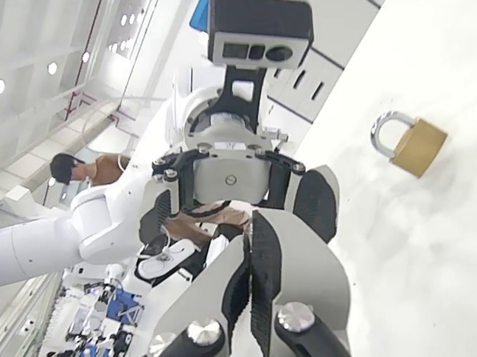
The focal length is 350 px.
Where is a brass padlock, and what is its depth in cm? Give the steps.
Position in the image: (419, 147)
Edges: (391, 162), (418, 118)
Apparent size = sqrt((418 - 391)^2 + (162 - 118)^2) = 52 px
Actual size ≈ 4.2 cm
Depth = focal length * actual size / apparent size = 350 * 4.2 / 52 = 28.3 cm
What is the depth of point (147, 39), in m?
6.134
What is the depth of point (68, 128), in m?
6.101
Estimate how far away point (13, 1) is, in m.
4.052
